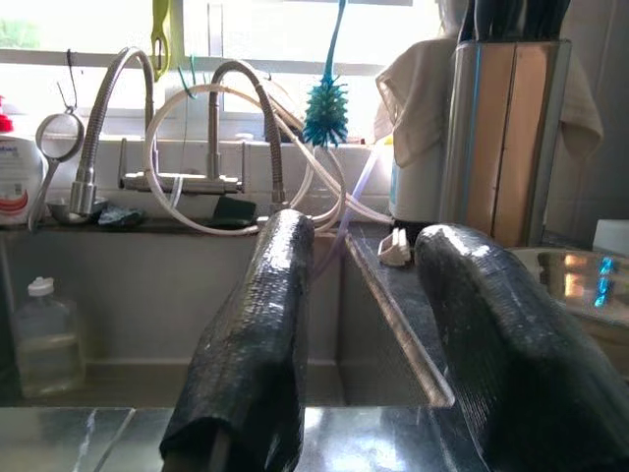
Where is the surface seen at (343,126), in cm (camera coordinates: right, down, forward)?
(3.5, -12.7, 48.3)

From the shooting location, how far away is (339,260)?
0.60m

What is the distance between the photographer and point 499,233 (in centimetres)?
42.1

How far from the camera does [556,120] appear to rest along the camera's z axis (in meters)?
0.40

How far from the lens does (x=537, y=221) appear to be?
0.42 meters

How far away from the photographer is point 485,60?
1.318 feet

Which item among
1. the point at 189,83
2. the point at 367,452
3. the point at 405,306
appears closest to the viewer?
the point at 367,452

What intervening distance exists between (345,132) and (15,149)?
1.599ft

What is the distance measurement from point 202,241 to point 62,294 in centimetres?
23.7

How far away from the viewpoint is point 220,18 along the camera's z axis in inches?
26.30

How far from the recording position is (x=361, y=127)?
0.67 m

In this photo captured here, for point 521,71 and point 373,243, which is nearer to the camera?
point 521,71

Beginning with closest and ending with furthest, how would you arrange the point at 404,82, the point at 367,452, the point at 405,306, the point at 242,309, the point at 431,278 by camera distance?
1. the point at 242,309
2. the point at 431,278
3. the point at 367,452
4. the point at 405,306
5. the point at 404,82

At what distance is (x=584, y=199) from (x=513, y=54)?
407mm

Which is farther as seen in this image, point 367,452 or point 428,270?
point 367,452

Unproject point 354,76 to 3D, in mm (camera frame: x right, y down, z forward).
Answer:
(65, -255, 653)

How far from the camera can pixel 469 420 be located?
0.229 ft

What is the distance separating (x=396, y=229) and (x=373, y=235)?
0.07 metres

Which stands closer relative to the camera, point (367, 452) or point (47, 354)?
point (367, 452)

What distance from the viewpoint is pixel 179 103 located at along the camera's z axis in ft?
1.94

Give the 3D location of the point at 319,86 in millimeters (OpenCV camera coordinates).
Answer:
(6, -182, 498)

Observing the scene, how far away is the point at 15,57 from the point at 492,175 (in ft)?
2.38

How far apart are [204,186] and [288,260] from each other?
1.820 feet
